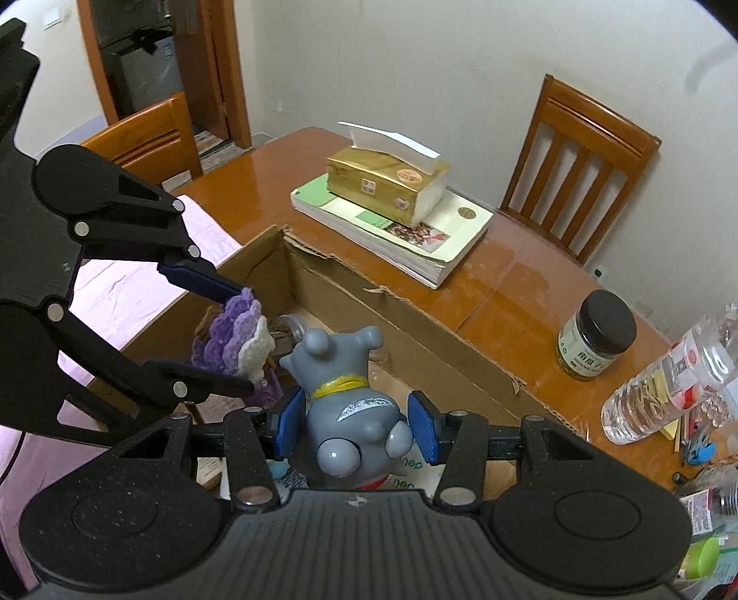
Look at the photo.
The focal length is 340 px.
Input: Please identify which of the point at [377, 177] and the point at [196, 81] is nearest the camera.
Output: The point at [377, 177]
Input: camera to the point at [219, 419] distance pls
Roughly is fine.
Output: 26 centimetres
Input: Tell me how far into the scene the point at [625, 450] sits, measured from the camera. Roughly is fine.
Output: 27 centimetres
Input: Which is nearest the camera out of the point at [413, 280] and the point at [258, 83]?
Output: The point at [413, 280]
Input: distance camera the point at [621, 151]
Roughly is fine.
Output: 64 centimetres
